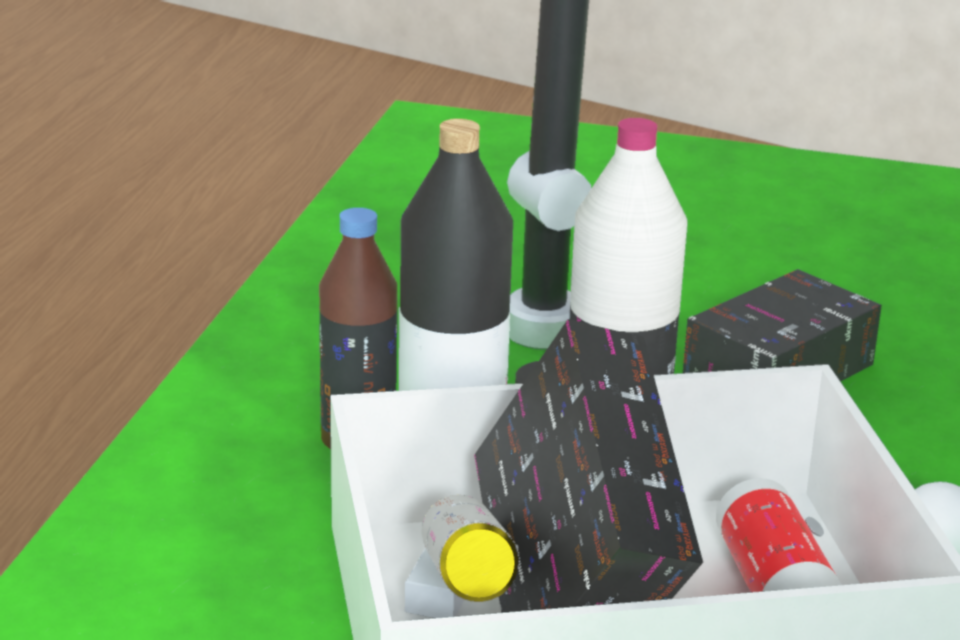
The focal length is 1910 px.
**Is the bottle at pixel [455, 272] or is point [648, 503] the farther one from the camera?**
the bottle at pixel [455, 272]

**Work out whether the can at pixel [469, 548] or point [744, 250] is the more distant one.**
point [744, 250]

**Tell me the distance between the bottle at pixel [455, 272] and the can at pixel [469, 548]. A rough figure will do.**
0.3m

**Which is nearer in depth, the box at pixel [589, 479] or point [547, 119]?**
the box at pixel [589, 479]

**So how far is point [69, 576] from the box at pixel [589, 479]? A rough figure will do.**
0.4m

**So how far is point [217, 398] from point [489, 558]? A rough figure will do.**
0.5m

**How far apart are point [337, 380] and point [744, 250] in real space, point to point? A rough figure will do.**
0.6m

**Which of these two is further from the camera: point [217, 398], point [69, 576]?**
point [217, 398]

